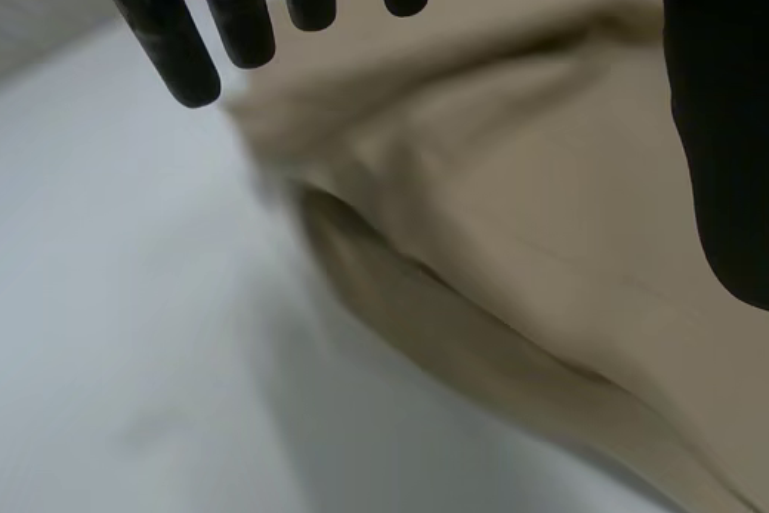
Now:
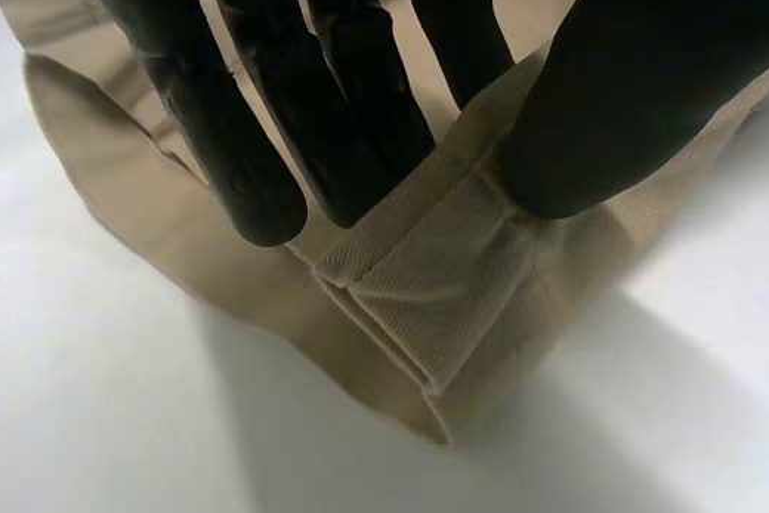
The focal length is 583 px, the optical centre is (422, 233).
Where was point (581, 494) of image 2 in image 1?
out of view
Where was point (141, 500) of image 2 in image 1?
out of view
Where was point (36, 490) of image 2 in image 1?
out of view
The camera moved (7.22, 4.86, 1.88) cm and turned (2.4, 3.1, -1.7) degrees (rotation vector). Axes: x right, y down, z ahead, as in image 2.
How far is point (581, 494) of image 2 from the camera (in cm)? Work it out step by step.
In image 1: out of view, so can't triangulate
Depth by eye ≈ 12.0 cm
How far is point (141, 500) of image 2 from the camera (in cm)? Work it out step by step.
In image 1: out of view, so can't triangulate
Depth by eye ≈ 12.9 cm
